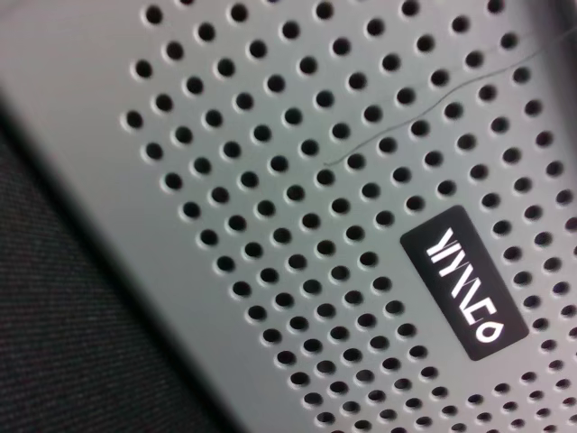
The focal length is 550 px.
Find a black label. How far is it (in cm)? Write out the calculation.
Position in the image: (447, 253)
Edge pixels: (436, 301), (495, 268)
Size in the image = √((495 − 436)² + (301 − 268)²) = 68 px
True size ≈ 2.0 cm
Depth = focal length × true size ÷ size in the image = 550 × 2.0 ÷ 68 = 16.2 cm
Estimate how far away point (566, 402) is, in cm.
20.1
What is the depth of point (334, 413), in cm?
18.8
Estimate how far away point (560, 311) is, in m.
0.179
